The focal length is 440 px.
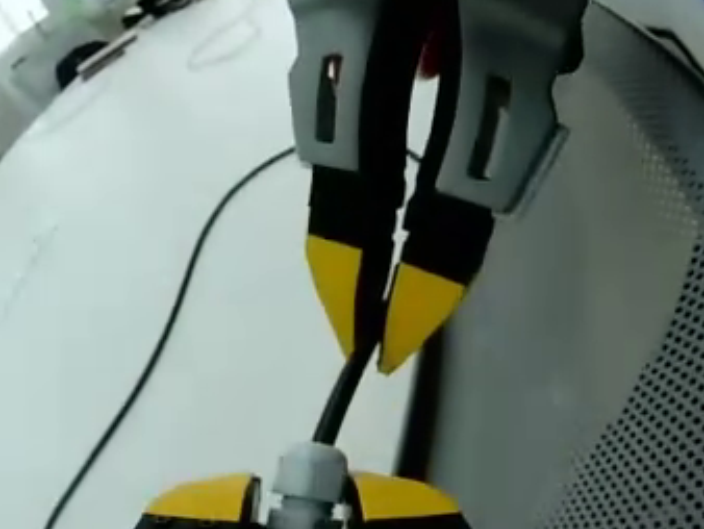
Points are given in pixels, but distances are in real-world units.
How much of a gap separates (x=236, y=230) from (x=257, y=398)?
0.194 meters

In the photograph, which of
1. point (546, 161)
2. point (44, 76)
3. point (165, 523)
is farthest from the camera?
point (44, 76)

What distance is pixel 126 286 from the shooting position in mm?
443

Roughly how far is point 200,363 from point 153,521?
0.982 ft

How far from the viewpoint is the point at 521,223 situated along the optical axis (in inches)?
14.38

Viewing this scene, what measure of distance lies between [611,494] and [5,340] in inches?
26.51

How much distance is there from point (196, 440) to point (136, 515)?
8.5 cm

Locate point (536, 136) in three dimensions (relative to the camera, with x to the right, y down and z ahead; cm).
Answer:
(4.5, -3.1, 9.7)

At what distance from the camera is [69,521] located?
28.1 cm

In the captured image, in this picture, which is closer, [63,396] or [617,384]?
[617,384]

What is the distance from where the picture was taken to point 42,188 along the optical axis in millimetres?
687

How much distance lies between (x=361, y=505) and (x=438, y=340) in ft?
0.789

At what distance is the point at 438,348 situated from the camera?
0.317 metres

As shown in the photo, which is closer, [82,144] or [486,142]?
[486,142]

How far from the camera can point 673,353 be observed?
0.855 feet

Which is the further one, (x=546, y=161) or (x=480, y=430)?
(x=480, y=430)

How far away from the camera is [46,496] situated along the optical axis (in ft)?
0.985

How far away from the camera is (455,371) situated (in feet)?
0.993

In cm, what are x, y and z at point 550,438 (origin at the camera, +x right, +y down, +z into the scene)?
(13.4, 11.2, 25.5)

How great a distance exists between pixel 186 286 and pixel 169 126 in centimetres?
37.0

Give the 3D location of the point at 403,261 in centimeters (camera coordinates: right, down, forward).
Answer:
(1.4, -0.1, 12.4)

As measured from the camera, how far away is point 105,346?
398 mm

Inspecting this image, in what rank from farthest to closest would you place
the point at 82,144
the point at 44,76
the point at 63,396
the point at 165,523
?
1. the point at 44,76
2. the point at 82,144
3. the point at 63,396
4. the point at 165,523
